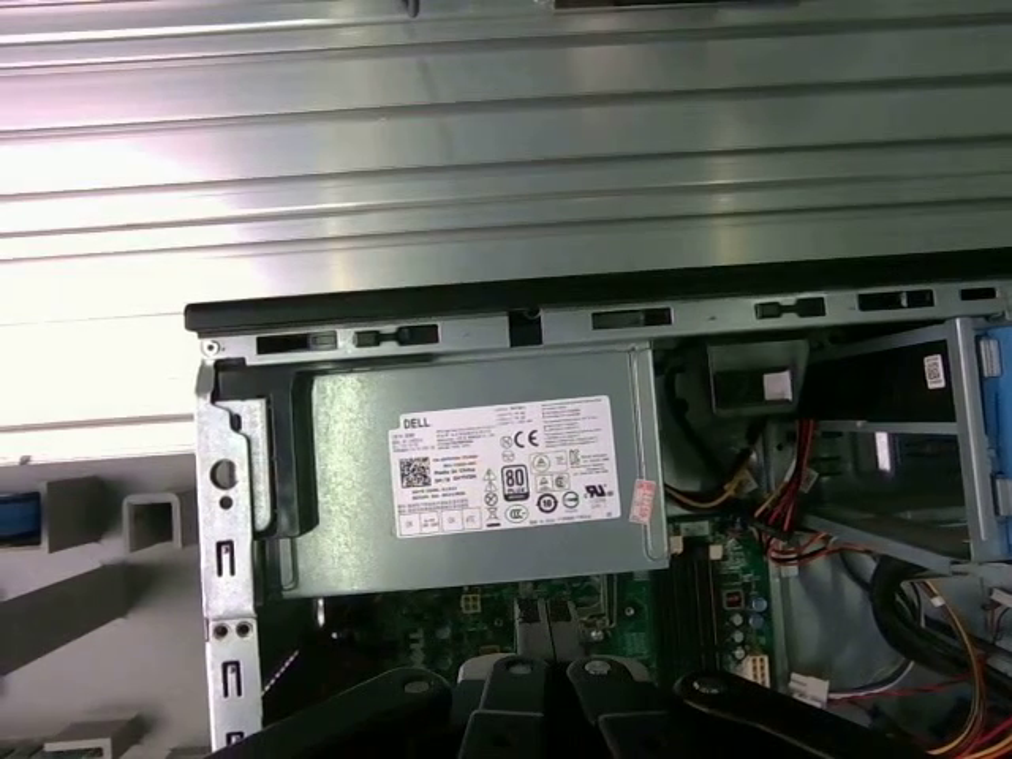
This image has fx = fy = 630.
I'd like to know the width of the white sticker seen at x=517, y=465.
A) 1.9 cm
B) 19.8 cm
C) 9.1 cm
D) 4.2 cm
D
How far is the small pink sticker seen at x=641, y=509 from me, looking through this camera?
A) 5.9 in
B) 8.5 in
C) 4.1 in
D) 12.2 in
B
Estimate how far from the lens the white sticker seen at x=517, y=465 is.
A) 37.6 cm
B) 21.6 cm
B
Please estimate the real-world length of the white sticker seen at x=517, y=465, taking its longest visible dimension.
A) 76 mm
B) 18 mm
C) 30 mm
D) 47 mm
A
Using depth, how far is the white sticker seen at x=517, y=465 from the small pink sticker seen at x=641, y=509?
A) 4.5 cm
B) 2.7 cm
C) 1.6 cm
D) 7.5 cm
A
